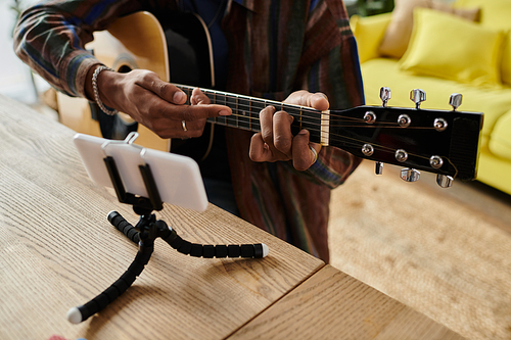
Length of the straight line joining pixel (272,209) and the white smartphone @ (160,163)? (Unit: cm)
50.0

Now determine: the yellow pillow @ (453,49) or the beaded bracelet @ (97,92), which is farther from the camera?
yellow pillow

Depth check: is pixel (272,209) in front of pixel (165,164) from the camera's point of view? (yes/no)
No.

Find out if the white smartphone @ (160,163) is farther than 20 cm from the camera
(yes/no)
Yes.

